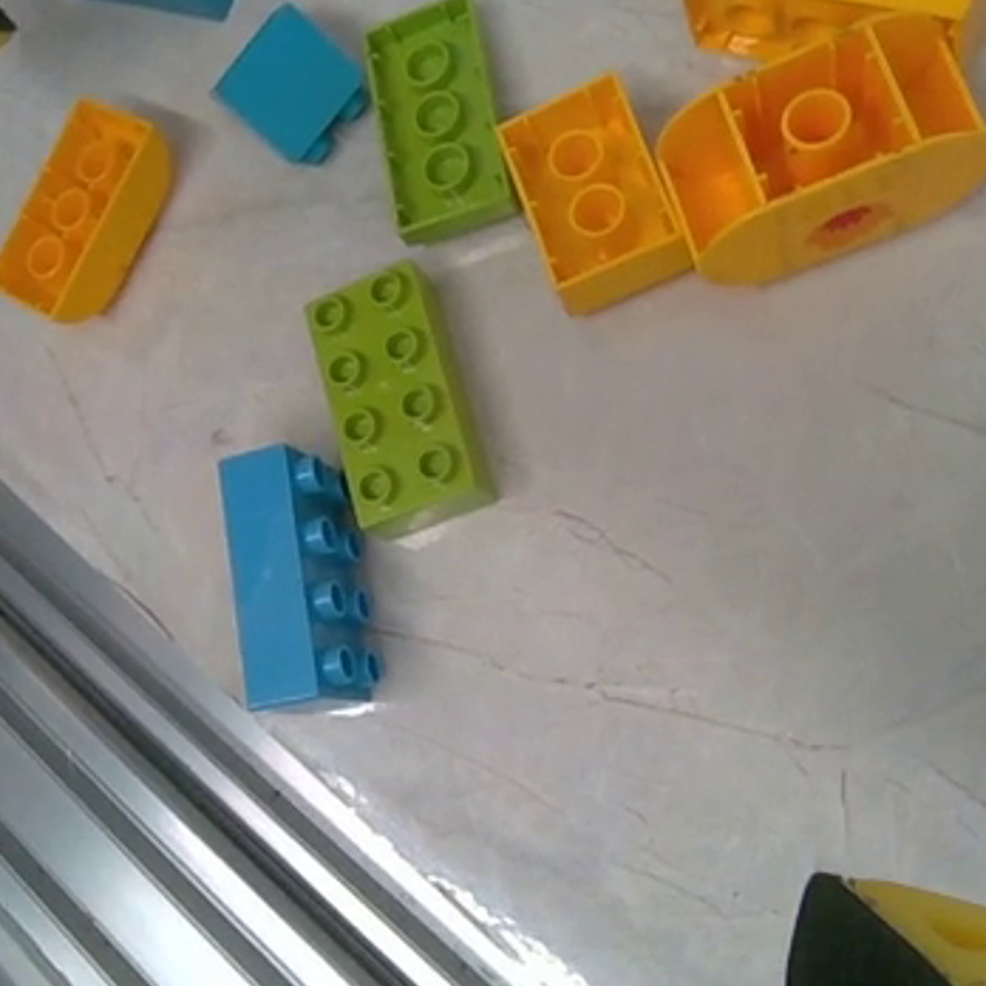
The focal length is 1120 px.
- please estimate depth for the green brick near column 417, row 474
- ~26.8 cm
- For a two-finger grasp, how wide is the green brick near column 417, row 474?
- ~3.2 cm
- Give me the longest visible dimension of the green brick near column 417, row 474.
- ~6.6 cm
